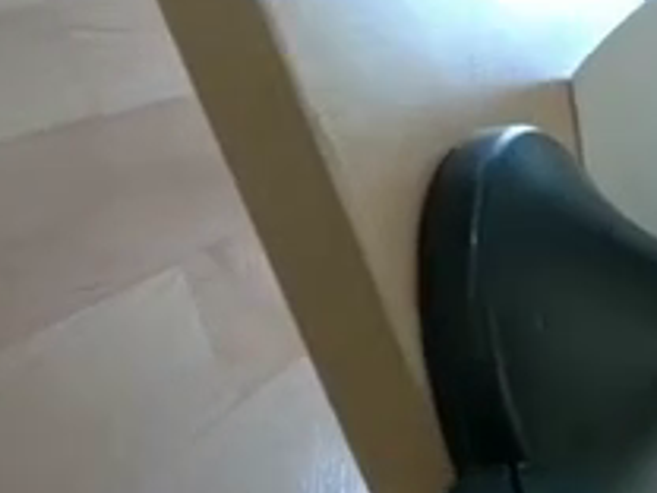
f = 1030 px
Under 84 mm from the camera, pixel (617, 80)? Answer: No.
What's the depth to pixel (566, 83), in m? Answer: Around 0.179 m.
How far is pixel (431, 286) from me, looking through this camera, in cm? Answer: 10.5 cm or so.
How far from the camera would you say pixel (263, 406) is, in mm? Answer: Maybe 325 mm.
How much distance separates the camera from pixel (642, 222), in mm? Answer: Estimated at 161 mm.
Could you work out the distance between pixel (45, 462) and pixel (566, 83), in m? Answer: I'd say 0.153 m.
